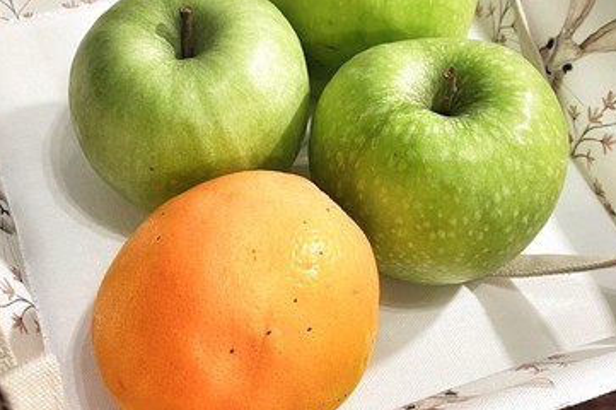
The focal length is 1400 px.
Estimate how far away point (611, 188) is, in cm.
46.6
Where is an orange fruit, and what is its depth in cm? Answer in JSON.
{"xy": [238, 315], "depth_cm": 36.9}
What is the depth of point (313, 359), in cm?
37.3
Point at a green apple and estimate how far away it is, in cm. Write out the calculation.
Location: (442, 156)
Edge pixels: (323, 94), (552, 210)
Apparent size = sqrt((552 - 323)^2 + (210 - 94)^2) = 257 px
Physical size ≈ 7.5 cm
Depth = focal length * physical size / apparent size = 1400 * 7.5 / 257 = 40.9 cm
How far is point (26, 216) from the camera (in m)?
0.453
